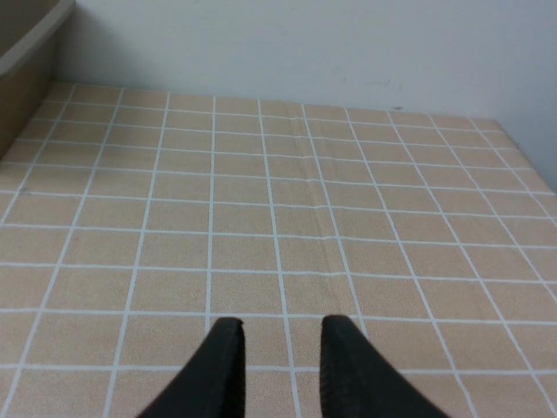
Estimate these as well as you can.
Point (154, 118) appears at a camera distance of 51.7 cm.
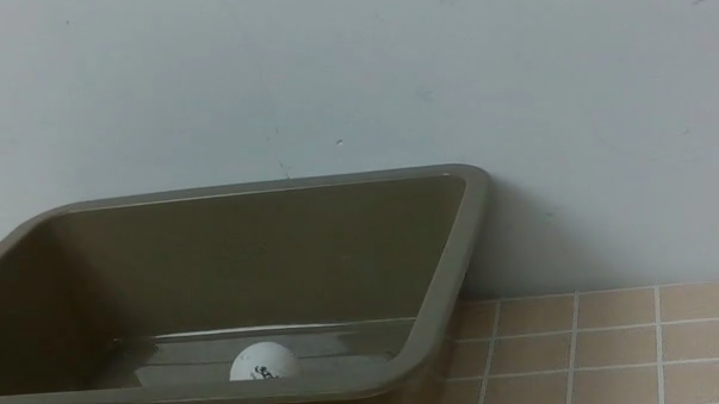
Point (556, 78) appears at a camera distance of 60.2 cm.
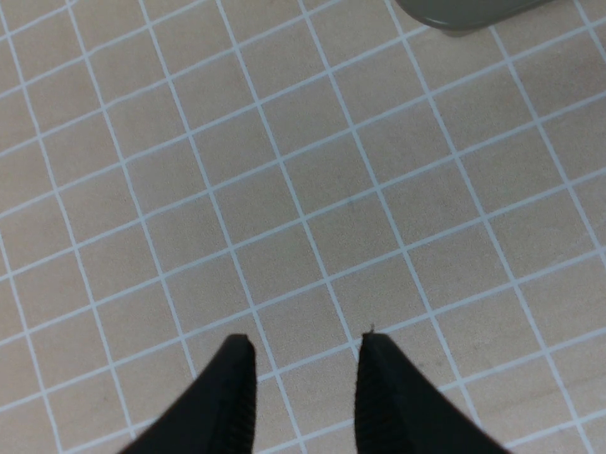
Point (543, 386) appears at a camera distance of 30.7 cm.
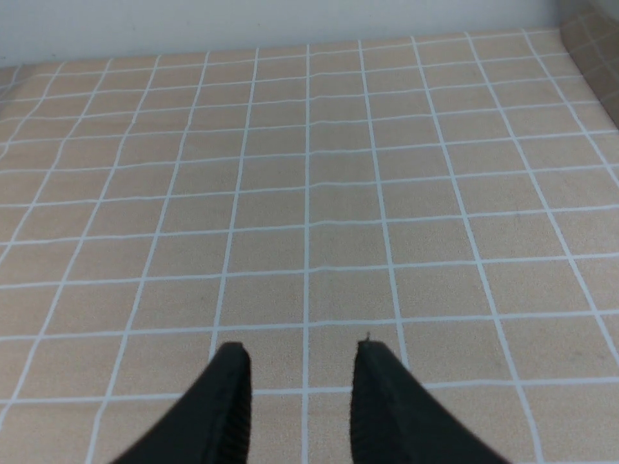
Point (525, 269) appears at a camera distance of 32.0 cm.
